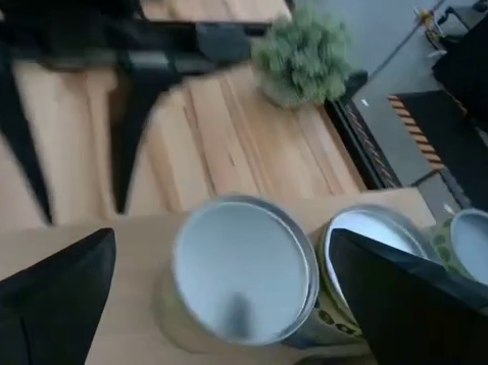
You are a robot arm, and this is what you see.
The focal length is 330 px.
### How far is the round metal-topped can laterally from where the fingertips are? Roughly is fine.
right 1 cm

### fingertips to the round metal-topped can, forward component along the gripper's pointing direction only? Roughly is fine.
3 cm

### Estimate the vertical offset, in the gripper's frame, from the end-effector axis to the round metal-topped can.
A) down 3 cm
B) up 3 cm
A)

